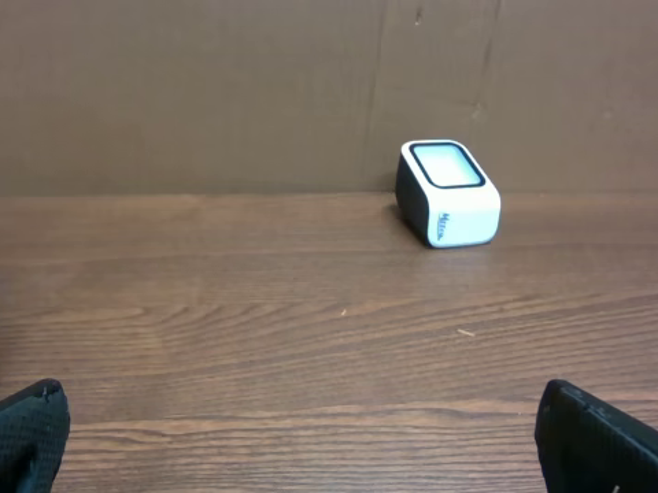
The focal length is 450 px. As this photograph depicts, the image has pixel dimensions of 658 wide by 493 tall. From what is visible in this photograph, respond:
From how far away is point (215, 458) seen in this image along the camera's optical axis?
0.265m

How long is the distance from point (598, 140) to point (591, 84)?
85mm

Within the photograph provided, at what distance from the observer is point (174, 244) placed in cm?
48.4

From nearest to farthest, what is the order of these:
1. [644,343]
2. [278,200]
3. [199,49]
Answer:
[644,343], [199,49], [278,200]

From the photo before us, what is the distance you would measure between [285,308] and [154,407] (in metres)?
0.143

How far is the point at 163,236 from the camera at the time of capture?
498 mm

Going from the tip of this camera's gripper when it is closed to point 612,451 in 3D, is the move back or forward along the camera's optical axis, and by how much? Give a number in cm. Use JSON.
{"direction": "back", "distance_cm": 2.3}

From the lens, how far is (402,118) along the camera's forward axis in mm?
609

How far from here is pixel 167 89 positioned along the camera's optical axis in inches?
21.69

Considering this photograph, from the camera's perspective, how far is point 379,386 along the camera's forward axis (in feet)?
1.076

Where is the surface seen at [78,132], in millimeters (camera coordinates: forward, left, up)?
(559, 328, 150)

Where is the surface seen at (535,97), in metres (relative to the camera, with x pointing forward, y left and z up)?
(0.623, -0.279, 0.202)

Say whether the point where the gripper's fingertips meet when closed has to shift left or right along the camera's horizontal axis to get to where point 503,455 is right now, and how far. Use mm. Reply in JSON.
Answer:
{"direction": "right", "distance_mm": 118}

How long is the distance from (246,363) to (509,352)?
212mm

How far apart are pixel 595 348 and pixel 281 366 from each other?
0.859 ft

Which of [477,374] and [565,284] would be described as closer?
[477,374]

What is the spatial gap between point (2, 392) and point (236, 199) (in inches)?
14.34

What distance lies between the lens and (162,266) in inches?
17.47

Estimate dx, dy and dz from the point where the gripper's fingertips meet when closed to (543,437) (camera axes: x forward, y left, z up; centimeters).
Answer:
(-0.5, -5.0, -0.3)

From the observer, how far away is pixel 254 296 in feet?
1.350

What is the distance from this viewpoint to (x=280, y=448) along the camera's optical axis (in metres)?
0.276

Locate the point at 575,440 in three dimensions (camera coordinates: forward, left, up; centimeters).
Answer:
(7.9, -4.2, -3.3)

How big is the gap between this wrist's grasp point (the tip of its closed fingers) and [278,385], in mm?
237

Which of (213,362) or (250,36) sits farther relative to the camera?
(250,36)

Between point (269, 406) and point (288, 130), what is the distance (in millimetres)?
395

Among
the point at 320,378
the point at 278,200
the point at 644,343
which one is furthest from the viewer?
the point at 278,200

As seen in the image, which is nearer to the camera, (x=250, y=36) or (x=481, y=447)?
(x=481, y=447)
